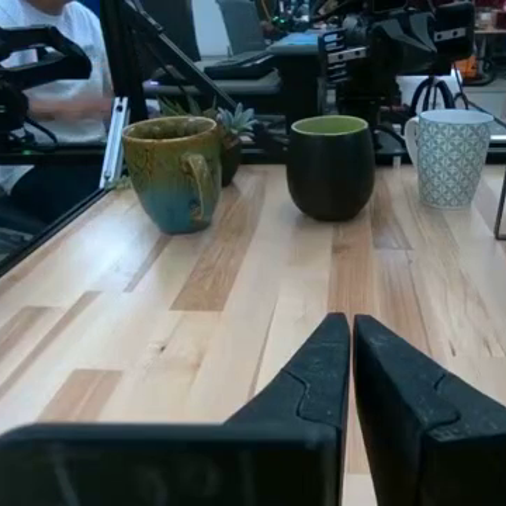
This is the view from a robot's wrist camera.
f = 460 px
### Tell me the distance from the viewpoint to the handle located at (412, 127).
about 60.1 cm

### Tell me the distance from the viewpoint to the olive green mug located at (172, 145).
about 46.5 cm

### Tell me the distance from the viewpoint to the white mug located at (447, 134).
about 53.9 cm

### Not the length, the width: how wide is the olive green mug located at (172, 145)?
about 9.6 cm

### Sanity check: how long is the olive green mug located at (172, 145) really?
about 14.5 cm

